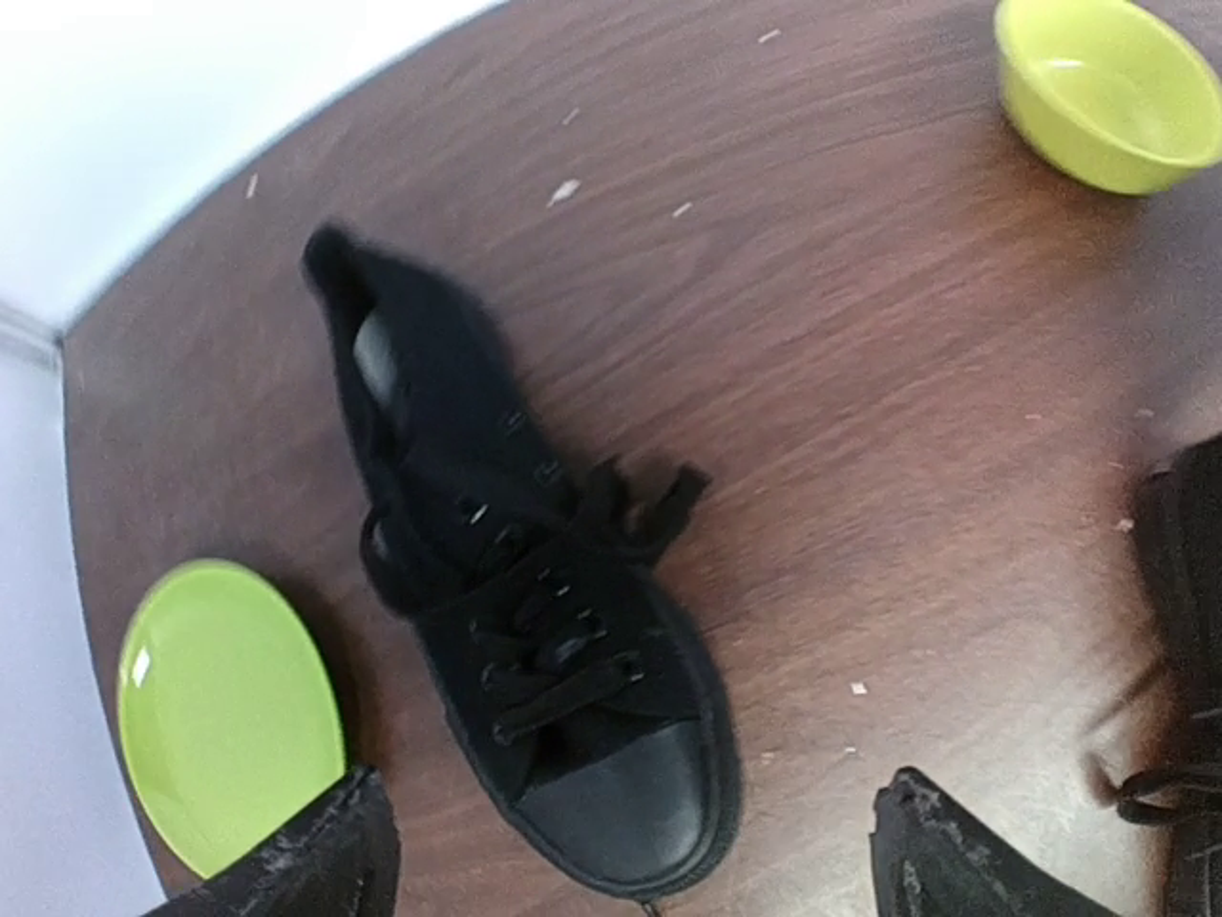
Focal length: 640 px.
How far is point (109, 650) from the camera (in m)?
0.272
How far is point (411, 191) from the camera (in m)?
0.288
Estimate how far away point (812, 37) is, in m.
0.264
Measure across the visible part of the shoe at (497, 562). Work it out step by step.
Actual size ≈ 10.7 cm
Opposite edges: (375, 587), (684, 525)
Size in the image = √((684 − 375)² + (587 − 525)²) = 315 px
